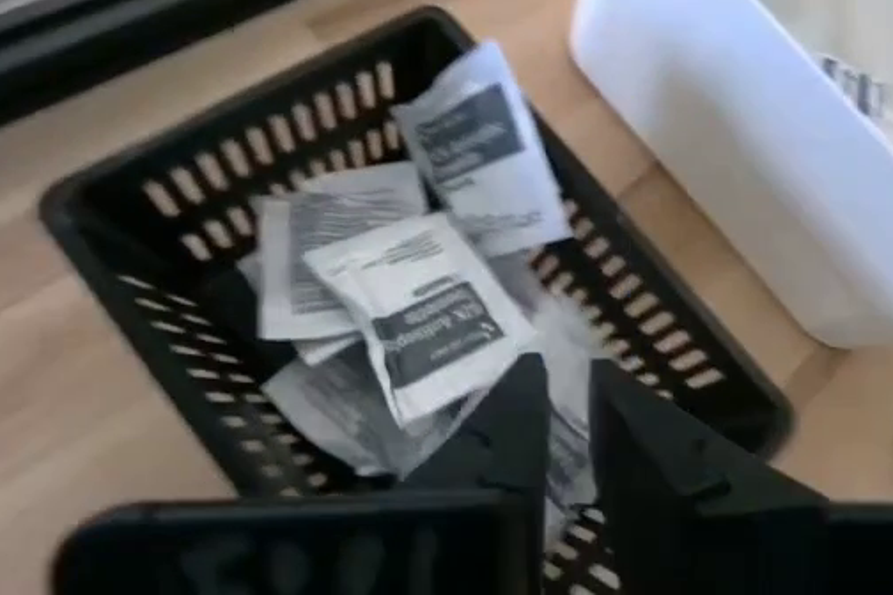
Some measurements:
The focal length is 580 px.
Input: How far is the black bin at (146, 197) from the end of the gripper fingers, in centimeters?
Output: The gap is 11.3 cm.
